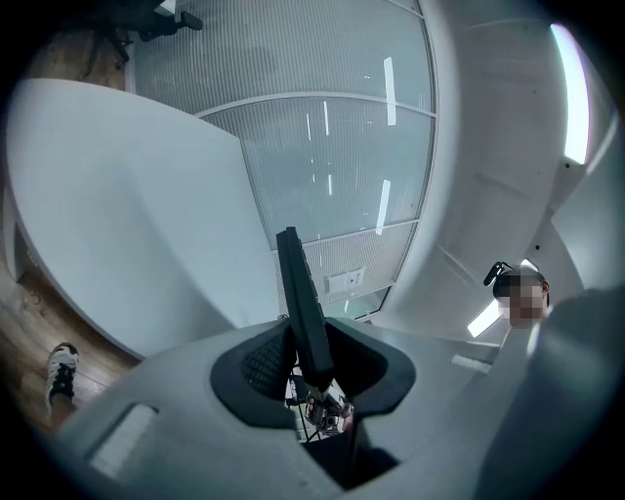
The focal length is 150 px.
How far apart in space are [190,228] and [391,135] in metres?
1.426

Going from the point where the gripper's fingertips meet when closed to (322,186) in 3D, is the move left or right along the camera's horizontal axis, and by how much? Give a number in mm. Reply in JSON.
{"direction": "right", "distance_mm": 57}

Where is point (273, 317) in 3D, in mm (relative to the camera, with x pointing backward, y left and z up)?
(-744, 219, -376)

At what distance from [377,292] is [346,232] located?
1.489 m

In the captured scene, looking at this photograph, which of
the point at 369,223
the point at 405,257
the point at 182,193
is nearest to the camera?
the point at 182,193

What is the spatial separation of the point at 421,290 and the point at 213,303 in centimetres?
331.9

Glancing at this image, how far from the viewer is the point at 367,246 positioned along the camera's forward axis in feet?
5.176

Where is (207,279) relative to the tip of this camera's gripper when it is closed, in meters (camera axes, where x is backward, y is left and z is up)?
(-0.153, 0.228, -0.011)

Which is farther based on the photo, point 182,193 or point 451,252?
point 451,252

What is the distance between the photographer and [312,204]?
1149 millimetres

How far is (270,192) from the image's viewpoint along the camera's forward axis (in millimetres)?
1012

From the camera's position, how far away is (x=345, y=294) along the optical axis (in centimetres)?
200.9

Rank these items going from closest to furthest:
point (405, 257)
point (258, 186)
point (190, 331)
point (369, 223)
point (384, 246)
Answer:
point (190, 331) → point (258, 186) → point (369, 223) → point (384, 246) → point (405, 257)

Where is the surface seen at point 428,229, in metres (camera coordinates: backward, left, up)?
(-1.705, -1.548, 0.270)

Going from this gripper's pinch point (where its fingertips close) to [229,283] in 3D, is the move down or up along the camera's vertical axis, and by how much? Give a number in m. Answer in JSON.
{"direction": "down", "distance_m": 0.041}

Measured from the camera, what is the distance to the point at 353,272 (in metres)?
1.772

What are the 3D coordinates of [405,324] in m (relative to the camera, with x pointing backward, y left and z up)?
(-2.697, -1.987, -1.653)

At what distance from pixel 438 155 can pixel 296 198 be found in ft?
5.153

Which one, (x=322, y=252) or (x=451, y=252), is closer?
(x=322, y=252)

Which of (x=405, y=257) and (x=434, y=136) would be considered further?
(x=405, y=257)

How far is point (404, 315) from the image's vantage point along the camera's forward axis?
280.4 cm

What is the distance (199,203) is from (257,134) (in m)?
0.796

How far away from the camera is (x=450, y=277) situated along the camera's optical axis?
1880mm

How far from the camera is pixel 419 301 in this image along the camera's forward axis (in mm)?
2578

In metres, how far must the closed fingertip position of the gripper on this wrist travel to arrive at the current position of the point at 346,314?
2.668

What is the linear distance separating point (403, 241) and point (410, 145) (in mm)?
1116

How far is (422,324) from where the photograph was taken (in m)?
2.566
